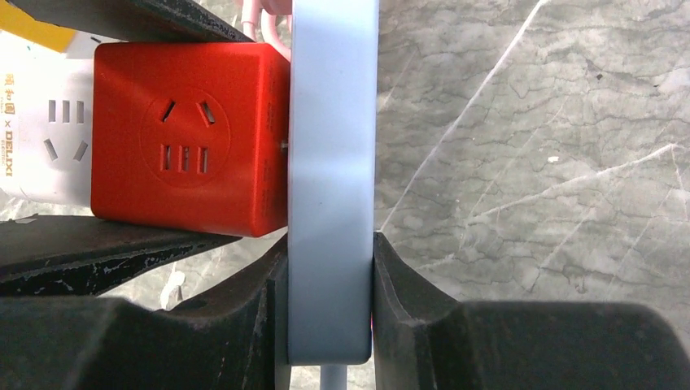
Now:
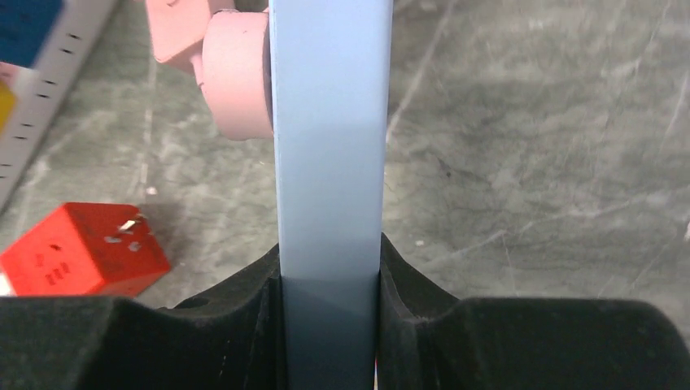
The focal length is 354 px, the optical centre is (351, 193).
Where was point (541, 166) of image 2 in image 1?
out of view
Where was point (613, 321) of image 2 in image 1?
on the gripper
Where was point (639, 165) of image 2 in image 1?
out of view
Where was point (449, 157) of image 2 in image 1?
[601, 56]
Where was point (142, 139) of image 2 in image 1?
hidden
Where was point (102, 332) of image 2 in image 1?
on the gripper
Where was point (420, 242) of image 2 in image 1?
[554, 158]
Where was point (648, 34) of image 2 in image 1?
out of view
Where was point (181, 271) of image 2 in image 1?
hidden
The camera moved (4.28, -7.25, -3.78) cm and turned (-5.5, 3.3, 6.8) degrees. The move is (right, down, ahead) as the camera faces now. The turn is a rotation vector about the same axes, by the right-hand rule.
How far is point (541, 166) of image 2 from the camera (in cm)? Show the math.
Same point in image 1: out of view, so can't triangulate
Depth by eye ≈ 18.7 cm
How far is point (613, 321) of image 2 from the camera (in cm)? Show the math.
Same point in image 1: it moves with the camera, so can't triangulate
Depth by eye ≈ 3.1 cm
